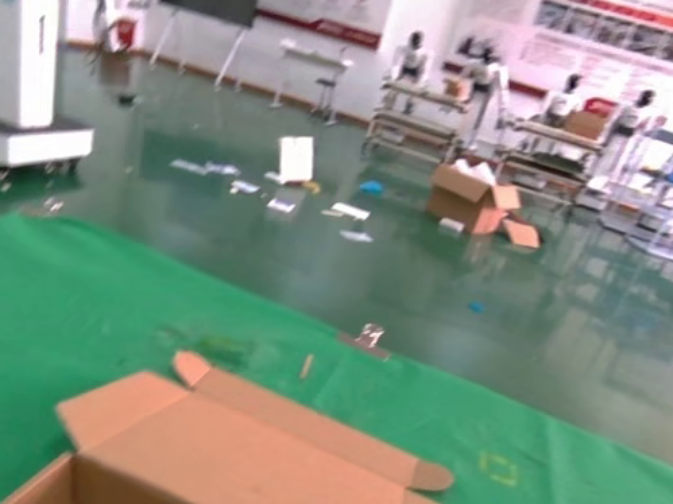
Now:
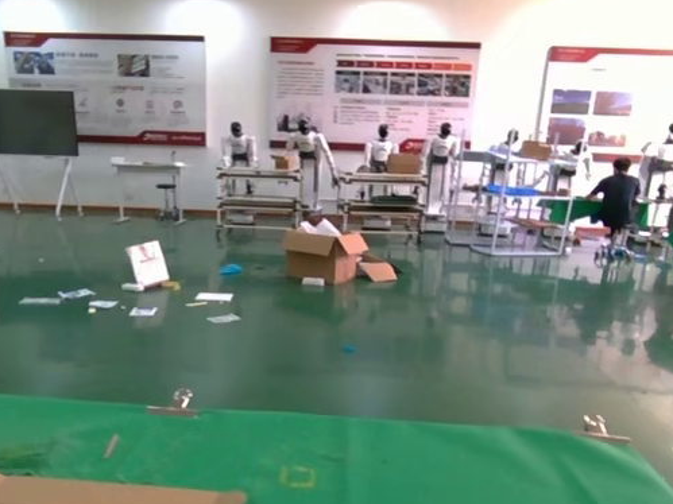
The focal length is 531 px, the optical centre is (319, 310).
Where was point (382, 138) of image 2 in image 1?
[568, 89]
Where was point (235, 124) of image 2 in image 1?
[417, 34]
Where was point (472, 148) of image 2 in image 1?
[668, 127]
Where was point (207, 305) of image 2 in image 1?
[341, 217]
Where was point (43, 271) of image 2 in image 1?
[195, 138]
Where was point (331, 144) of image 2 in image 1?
[509, 82]
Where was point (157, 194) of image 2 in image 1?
[314, 88]
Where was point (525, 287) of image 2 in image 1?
[670, 297]
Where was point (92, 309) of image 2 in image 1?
[234, 189]
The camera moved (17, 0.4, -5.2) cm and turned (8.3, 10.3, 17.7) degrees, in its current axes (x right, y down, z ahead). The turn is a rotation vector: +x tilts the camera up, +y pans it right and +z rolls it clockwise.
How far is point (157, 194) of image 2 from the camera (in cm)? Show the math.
In image 1: (314, 88)
Lens distortion: small
Corrected for the turn = (314, 88) rotated by (-8.3, -10.3, -17.7) degrees = (166, 194)
Shift in x = 166 − 157 = 9 px, too small to triangulate
Depth ≈ 761.2 cm
